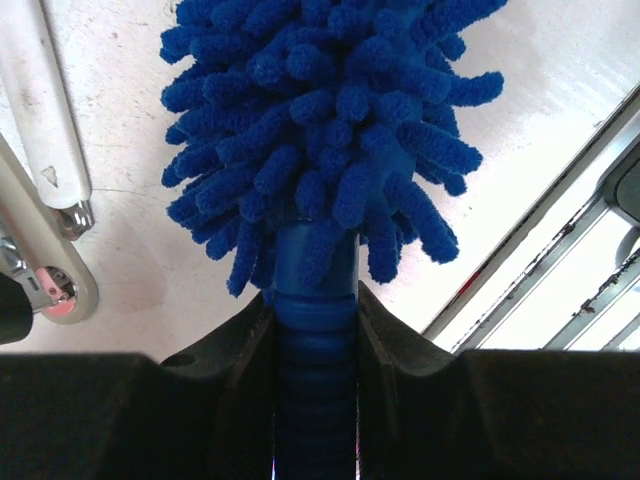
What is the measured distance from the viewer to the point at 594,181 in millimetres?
165

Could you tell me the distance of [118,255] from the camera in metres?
0.211

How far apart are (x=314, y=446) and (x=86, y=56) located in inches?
8.13

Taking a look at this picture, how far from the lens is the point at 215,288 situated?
205mm

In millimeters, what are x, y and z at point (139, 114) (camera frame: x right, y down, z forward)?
(-90, -62, 194)

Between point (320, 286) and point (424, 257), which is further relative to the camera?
point (424, 257)

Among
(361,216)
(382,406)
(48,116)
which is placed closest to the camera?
(382,406)

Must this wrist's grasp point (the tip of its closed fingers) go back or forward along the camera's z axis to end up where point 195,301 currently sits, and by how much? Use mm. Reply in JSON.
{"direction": "forward", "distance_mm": 59}

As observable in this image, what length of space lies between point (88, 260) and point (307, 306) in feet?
0.537

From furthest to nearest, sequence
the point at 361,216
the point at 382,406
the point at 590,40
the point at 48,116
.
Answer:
the point at 48,116
the point at 590,40
the point at 361,216
the point at 382,406

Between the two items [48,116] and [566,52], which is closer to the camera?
[566,52]

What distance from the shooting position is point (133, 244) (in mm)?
208

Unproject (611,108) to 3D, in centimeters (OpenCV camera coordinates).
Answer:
(11.9, -5.4, 15.9)

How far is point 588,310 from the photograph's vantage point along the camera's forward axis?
6.89 inches

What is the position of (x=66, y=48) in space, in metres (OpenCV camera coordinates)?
(-0.127, -0.096, 0.195)

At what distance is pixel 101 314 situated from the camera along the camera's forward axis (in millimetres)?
220

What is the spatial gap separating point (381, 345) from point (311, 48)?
2.83 inches

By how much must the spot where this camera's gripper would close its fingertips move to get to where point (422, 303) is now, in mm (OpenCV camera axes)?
(51, 13, 38)

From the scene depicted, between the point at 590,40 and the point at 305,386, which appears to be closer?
the point at 305,386

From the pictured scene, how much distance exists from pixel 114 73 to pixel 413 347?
0.195m

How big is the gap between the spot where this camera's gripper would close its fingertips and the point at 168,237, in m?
0.097

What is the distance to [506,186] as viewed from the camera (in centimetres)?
17.1

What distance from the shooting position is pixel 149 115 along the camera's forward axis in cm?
19.3

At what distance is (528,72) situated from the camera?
0.531 ft

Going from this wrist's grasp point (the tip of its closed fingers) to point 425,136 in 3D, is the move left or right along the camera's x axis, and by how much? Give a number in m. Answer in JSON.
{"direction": "right", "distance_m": 0.028}

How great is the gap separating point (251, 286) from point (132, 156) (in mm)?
90
